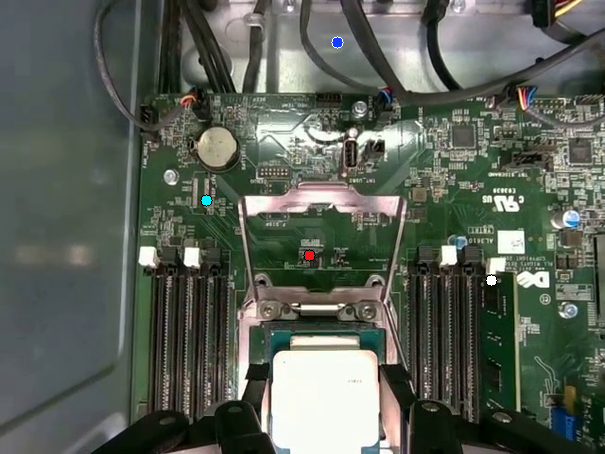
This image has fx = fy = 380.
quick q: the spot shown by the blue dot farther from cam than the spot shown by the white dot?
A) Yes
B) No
A
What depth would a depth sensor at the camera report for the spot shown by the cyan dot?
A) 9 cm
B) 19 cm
B
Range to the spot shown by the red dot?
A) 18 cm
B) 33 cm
A
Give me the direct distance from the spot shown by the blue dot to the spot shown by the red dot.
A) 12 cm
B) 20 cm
A
